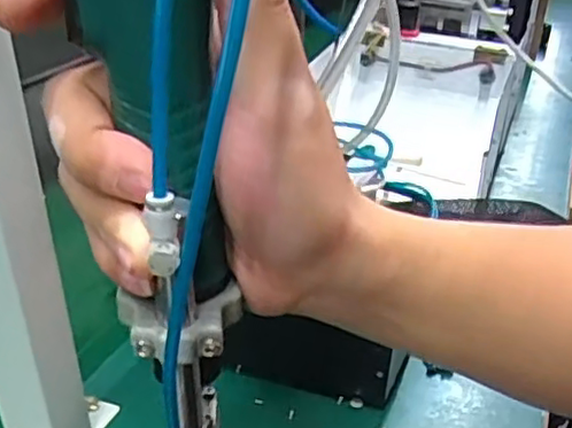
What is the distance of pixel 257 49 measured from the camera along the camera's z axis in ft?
0.727

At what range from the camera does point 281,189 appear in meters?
0.237

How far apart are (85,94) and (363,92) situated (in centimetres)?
73.3

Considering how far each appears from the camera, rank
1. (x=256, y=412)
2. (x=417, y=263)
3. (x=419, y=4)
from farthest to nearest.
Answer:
(x=419, y=4) → (x=256, y=412) → (x=417, y=263)

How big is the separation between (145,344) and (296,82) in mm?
103

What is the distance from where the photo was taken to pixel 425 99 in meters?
0.909

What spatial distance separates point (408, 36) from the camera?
91.9 centimetres

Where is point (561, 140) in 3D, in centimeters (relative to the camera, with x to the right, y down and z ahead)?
(41.4, -10.8, 106.4)

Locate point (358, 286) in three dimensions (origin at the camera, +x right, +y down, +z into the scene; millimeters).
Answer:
(28, 28, 271)

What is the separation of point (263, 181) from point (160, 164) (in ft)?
0.124

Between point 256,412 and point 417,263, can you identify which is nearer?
point 417,263

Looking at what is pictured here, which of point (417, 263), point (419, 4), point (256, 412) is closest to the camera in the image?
point (417, 263)

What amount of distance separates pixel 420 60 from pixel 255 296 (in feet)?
2.271

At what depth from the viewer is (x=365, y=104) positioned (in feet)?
3.184

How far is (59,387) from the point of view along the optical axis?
1.470 feet

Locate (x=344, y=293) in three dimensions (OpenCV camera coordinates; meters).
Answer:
(0.023, 0.031, 0.271)

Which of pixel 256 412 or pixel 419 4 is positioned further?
pixel 419 4

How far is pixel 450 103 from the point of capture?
0.908 metres

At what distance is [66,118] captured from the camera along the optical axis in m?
0.240

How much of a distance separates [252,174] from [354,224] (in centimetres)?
4.5

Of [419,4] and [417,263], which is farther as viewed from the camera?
[419,4]

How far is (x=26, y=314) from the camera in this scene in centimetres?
41.5

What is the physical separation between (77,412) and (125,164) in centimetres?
29.8
